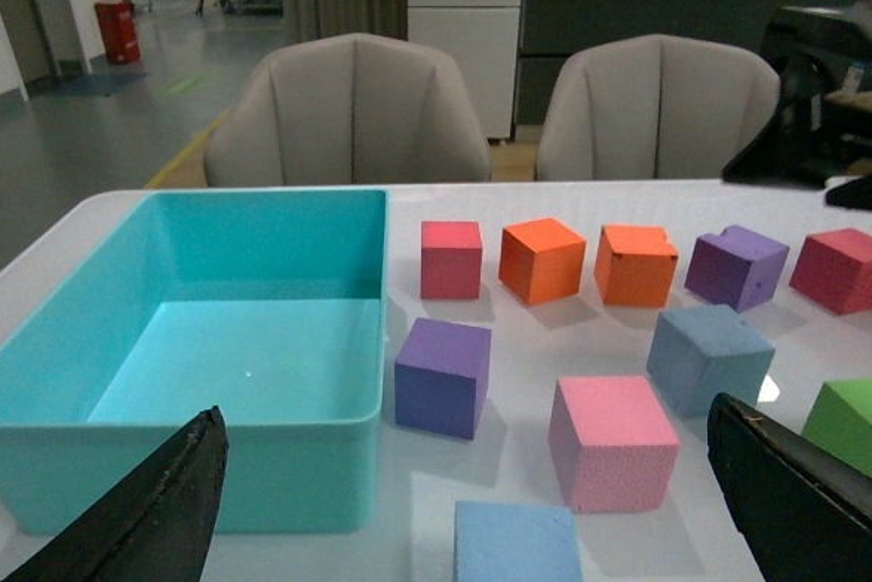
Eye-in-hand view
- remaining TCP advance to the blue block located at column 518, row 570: 0.094 meters
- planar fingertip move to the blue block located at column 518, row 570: right by 0.049 meters and down by 0.191 meters
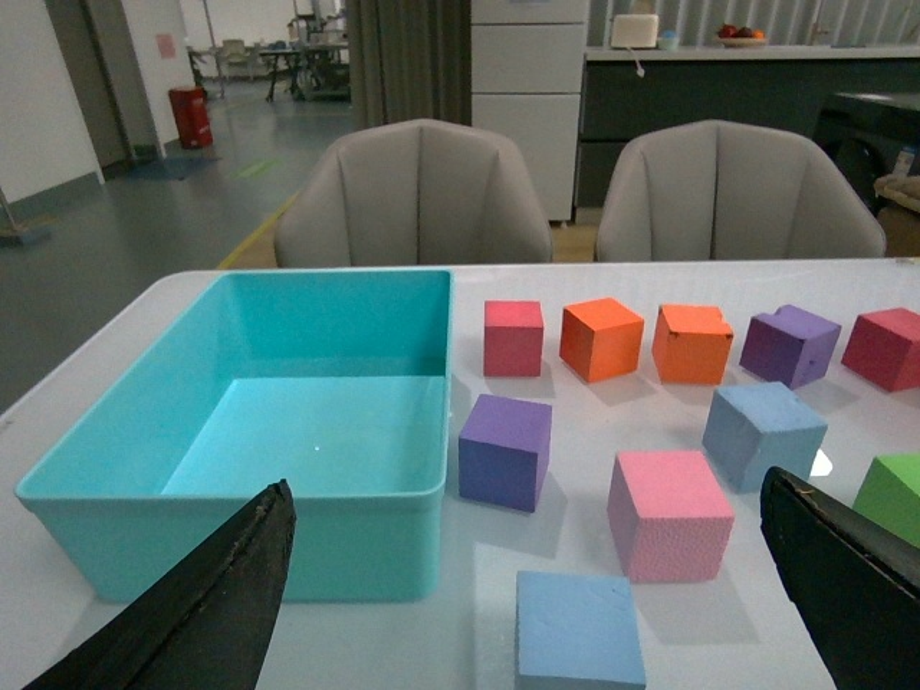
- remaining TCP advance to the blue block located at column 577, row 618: 0.105 meters
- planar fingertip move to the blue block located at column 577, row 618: right by 0.051 meters and down by 0.191 meters
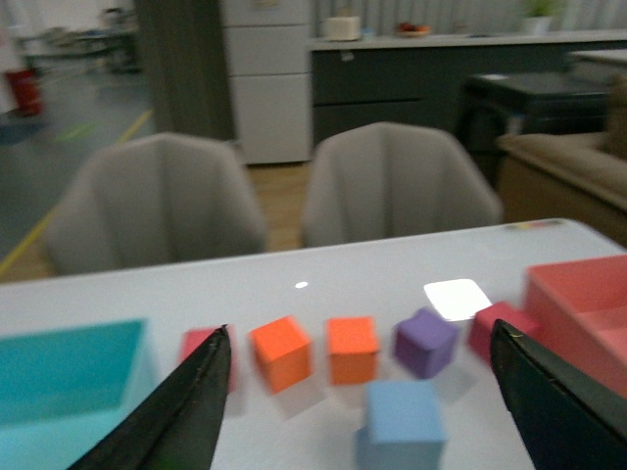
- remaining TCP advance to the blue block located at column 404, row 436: 0.125 meters
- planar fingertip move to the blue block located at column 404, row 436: right by 0.069 meters and down by 0.239 meters
